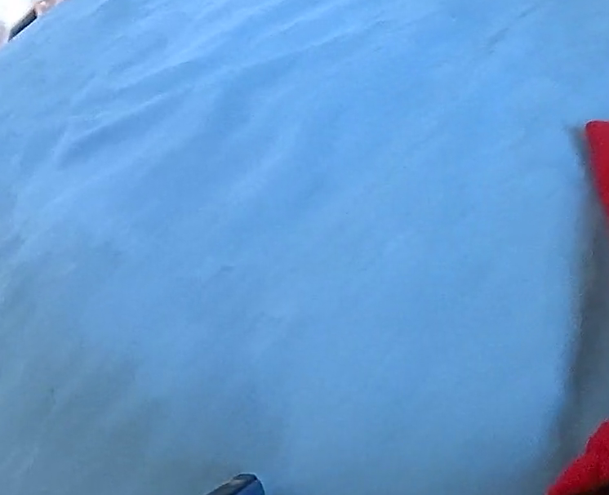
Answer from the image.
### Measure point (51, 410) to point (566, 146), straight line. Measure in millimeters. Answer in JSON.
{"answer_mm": 193}

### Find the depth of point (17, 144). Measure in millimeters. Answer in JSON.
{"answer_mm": 295}

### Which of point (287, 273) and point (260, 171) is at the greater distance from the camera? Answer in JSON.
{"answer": "point (260, 171)"}

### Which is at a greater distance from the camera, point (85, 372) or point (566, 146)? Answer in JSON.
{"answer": "point (566, 146)"}

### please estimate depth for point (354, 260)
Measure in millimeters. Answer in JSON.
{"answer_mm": 182}

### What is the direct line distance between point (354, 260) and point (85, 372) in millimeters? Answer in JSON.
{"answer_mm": 88}

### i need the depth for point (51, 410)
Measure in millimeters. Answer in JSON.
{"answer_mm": 166}

